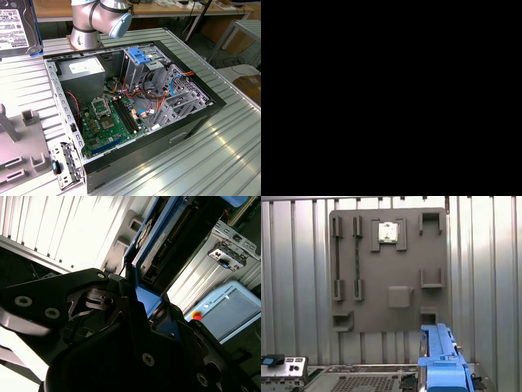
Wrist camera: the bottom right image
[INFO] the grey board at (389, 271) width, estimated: 20.4cm.
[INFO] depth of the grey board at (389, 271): 50.6cm.
